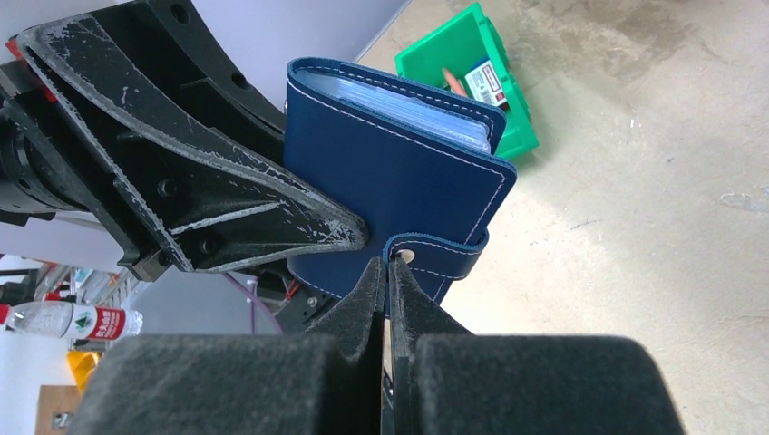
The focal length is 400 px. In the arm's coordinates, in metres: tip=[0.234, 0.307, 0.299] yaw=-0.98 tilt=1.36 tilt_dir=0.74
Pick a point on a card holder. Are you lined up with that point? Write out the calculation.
Card holder: at (425, 186)
Spot straight below the gripper: (563, 341)
Gap right in the picture ≈ 0.028 m, after correcting for the viewing angle (in raw pixels, the point is left of the landing spot)
Gap up in the picture ≈ 0.017 m
Picture right, in the arm's axes = (cos(yaw), sin(yaw)) = (cos(-0.98), sin(-0.98)) = (0.557, -0.830)
Picture up, in the arm's axes = (-sin(yaw), cos(yaw)) = (0.830, 0.557)
Move = gap right · picture right + gap up · picture up = 0.028 · (0.557, -0.830) + 0.017 · (0.830, 0.557) = (0.030, -0.014) m
Target = tip + move = (0.234, 0.307) + (0.030, -0.014) = (0.264, 0.293) m
Distance to move = √(0.030² + (-0.014)²) = 0.033 m
Lined up (within 0.02 m)? 0.033 ≥ 0.02, so no
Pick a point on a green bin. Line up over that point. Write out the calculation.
Green bin: at (462, 43)
Spot straight below the gripper: (563, 341)
Gap right in the picture ≈ -0.043 m
Gap up in the picture ≈ 0.352 m
Picture right, in the arm's axes = (cos(yaw), sin(yaw)) = (cos(-0.98), sin(-0.98)) = (0.557, -0.830)
Picture up, in the arm's axes = (-sin(yaw), cos(yaw)) = (0.830, 0.557)
Move = gap right · picture right + gap up · picture up = -0.043 · (0.557, -0.830) + 0.352 · (0.830, 0.557) = (0.268, 0.232) m
Target = tip + move = (0.234, 0.307) + (0.268, 0.232) = (0.502, 0.539) m
Distance to move = √(0.268² + 0.232²) = 0.354 m
Lined up before the move (within 0.02 m)? 0.354 ≥ 0.02, so no
